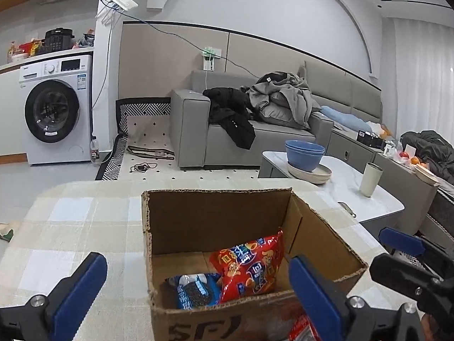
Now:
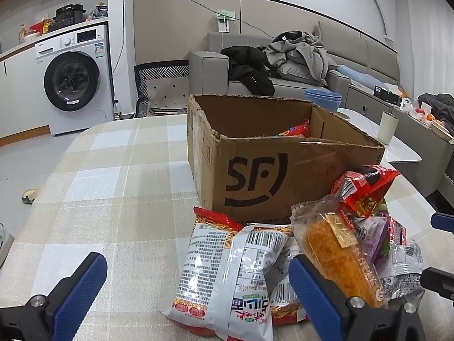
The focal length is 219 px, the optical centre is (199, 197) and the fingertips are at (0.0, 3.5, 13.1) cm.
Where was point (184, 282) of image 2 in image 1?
out of view
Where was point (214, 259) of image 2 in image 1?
out of view
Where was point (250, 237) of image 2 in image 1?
out of view
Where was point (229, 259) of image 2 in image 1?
out of view
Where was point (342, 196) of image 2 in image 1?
out of view
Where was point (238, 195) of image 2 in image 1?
out of view
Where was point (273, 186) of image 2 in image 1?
[224, 334]
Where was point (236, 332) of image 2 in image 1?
out of view
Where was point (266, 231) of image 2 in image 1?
out of view
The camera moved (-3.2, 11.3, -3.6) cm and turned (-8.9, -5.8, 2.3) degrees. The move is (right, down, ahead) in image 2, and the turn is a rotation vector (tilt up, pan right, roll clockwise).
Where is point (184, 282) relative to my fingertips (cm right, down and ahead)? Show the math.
Match in image 1: out of view, so can't triangulate
Depth by eye: about 19.8 cm
Right of the camera: about -1.4 cm
Down from the camera: about 8.1 cm
From the fingertips = (right, down, depth) - fingertips = (-1.4, 8.1, 19.8) - (0.0, 3.5, 13.1) = (-1.4, 4.6, 6.7) cm
Is that point where the fingertips would close? no
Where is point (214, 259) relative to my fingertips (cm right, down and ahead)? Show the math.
Match in image 1: out of view, so can't triangulate
Depth by eye: about 20.2 cm
Right of the camera: about 1.5 cm
Down from the camera: about 5.9 cm
From the fingertips = (right, down, depth) - fingertips = (1.5, 5.9, 20.2) - (0.0, 3.5, 13.1) = (1.5, 2.4, 7.1) cm
Is that point where the fingertips would close? no
